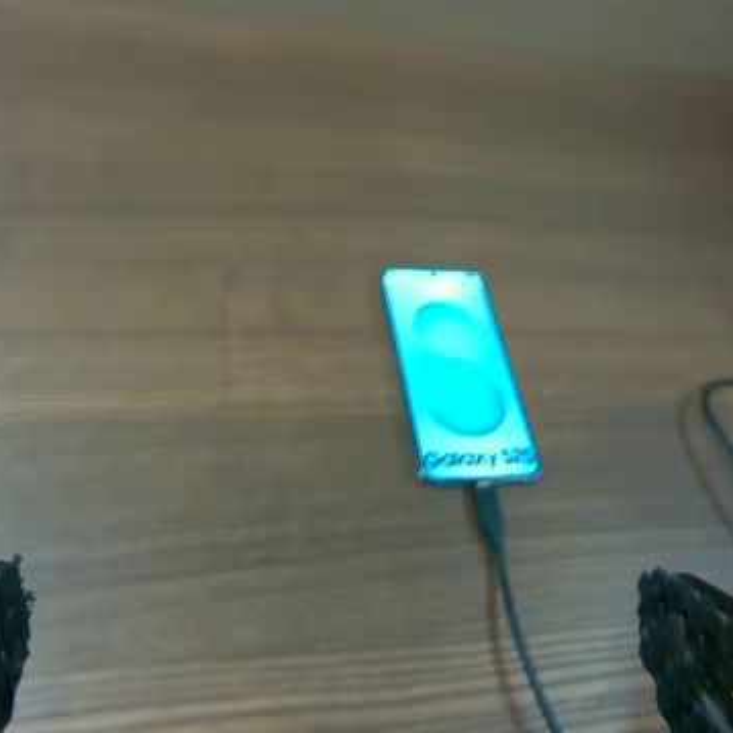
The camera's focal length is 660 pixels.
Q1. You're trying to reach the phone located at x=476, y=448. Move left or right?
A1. right

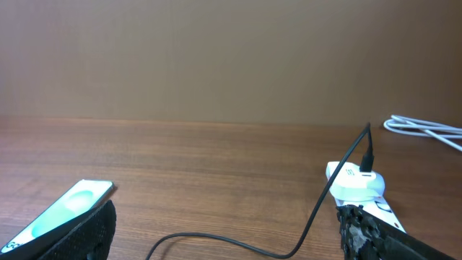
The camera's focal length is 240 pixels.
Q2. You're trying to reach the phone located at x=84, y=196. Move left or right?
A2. left

